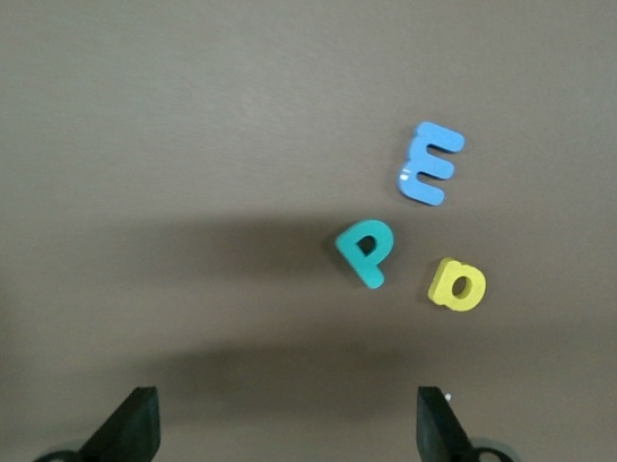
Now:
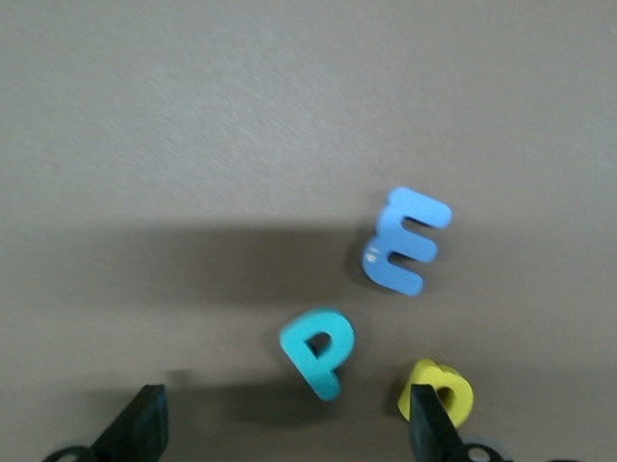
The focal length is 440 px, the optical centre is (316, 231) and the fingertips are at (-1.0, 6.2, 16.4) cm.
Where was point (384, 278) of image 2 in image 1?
[415, 193]
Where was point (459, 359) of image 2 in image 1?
[475, 255]
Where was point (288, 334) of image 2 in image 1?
[342, 239]
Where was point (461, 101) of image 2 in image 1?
[469, 52]
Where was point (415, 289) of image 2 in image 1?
[439, 201]
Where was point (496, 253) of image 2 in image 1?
[501, 171]
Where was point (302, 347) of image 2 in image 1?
[353, 248]
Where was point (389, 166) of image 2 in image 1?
[414, 106]
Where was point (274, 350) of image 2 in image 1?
[331, 252]
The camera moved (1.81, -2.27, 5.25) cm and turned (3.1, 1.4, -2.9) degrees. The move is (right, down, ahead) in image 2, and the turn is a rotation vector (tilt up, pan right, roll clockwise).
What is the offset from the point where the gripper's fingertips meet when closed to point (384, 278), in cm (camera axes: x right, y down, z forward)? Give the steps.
Match in image 1: (415, 193)
Lens distortion: small
With the camera's turn undone = (415, 193) rotated by (-3.1, -1.4, 2.9) degrees = (405, 222)
Disparity in y = 222 − 278 = -56 px
Pixels from centre = 222 − 231 = -9 px
Depth = (focal length × move down − pixels from centre × move ahead) / disparity = (440 × (-2.27) − (-9) × 5.25) / (-56) = (-998.8 − (-47.25)) / (-56) = -951.55 / (-56) = 17.0 cm
Right of the camera = (x − centre x) × depth / focal length = (384 − 316) × 17.0 / 440 = 2.6 cm
Down from the camera = (y − centre y) × depth / focal length = (278 − 231) × 17.0 / 440 = 1.8 cm
From the fingertips = (right, down, depth) − fingertips = (2.6, 1.8, 17.0) − (-1.0, 6.2, 16.4) = (3.6, -4.4, 0.6) cm
Between the fingers? no
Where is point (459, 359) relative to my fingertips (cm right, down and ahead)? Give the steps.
Match in image 1: (475, 255)
Lens distortion: small
With the camera's turn undone = (475, 255) rotated by (-3.1, -1.4, 2.9) degrees = (462, 286)
Disparity in y = 286 − 359 = -73 px
Pixels from centre = 286 − 231 = 55 px
Depth = (focal length × move down − pixels from centre × move ahead) / disparity = (440 × (-2.27) − 55 × 5.25) / (-73) = (-998.8 − 288.75) / (-73) = -1287.55 / (-73) = 17.6 cm
Right of the camera = (x − centre x) × depth / focal length = (459 − 316) × 17.6 / 440 = 5.7 cm
Down from the camera = (y − centre y) × depth / focal length = (359 − 231) × 17.6 / 440 = 5.1 cm
From the fingertips = (right, down, depth) − fingertips = (5.7, 5.1, 17.6) − (-1.0, 6.2, 16.4) = (6.7, -1.1, 1.2) cm
Between the fingers? no
